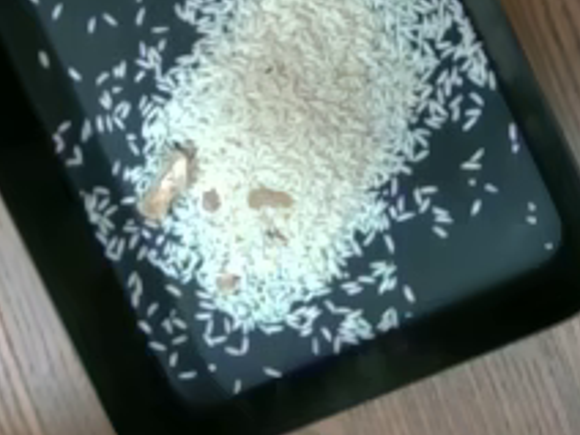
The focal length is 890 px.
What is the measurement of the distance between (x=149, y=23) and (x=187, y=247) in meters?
0.089

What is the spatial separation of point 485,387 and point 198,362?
0.368 feet

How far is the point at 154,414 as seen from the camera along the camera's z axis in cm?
36.1

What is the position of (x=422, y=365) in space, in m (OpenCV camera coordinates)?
(0.050, 0.055, 0.340)

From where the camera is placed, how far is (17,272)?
36.7 cm

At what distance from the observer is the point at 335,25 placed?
32.9 centimetres

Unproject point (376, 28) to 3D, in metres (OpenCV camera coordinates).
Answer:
(0.032, -0.070, 0.327)

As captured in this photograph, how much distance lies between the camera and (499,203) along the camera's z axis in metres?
0.331

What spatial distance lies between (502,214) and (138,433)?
16.4cm

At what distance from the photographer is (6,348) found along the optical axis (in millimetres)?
373

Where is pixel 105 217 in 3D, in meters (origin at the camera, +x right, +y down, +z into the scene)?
(-0.074, 0.000, 0.356)

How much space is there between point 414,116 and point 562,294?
85mm

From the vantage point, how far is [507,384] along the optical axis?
342 mm

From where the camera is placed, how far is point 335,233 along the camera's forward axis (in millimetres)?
341

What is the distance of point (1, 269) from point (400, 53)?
0.185m

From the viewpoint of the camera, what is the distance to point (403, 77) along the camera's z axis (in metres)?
0.328

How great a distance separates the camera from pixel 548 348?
0.338m

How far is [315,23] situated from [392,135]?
5.1 centimetres
